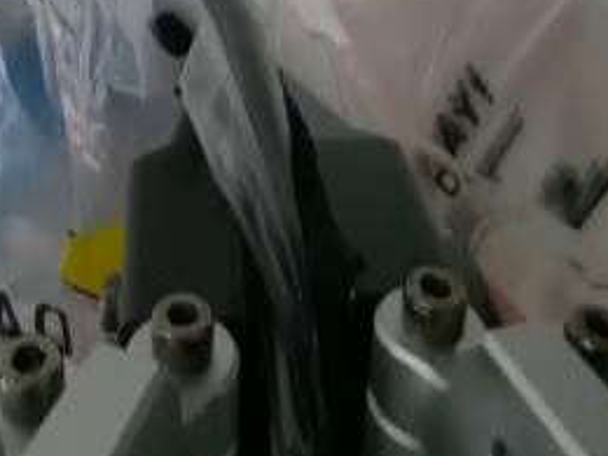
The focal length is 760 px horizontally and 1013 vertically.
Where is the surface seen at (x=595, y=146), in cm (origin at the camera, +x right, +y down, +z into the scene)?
(13.0, -2.9, 37.5)

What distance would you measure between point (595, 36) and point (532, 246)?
3.04 inches

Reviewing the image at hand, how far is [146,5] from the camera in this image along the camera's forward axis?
12.8cm

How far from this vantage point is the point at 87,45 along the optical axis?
138 millimetres

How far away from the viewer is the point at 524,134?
0.377 metres

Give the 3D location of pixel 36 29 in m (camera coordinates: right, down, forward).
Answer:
(-0.053, -0.029, 0.144)

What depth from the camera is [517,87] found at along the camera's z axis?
0.370m

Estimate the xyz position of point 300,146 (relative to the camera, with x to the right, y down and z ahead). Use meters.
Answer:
(-0.001, -0.010, 0.124)

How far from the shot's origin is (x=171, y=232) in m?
0.107

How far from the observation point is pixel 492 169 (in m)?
0.383

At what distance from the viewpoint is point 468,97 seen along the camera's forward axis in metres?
0.375

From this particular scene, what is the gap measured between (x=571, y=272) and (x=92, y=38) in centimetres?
29.8

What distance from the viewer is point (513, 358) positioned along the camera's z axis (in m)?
0.088

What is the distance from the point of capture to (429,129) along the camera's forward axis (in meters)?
0.382
